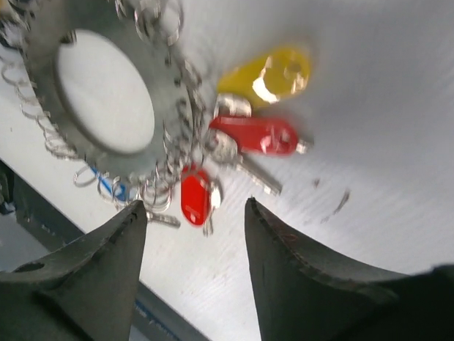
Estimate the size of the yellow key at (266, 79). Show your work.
Physical size ≈ 3.7 cm
Edge pixels: (237, 94), (308, 60)
Size in pixels = √((308 − 237)² + (94 − 60)²) = 79 px
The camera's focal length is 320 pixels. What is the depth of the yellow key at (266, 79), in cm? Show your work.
Distance = focal length × physical size ÷ size in pixels = 320 × 3.7 ÷ 79 = 15.0 cm
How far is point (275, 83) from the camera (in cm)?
14.3
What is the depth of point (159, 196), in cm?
23.6
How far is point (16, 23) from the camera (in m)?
0.221
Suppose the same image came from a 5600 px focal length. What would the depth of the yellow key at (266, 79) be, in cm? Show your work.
Distance = focal length × physical size ÷ size in pixels = 5600 × 3.7 ÷ 79 = 262.3 cm
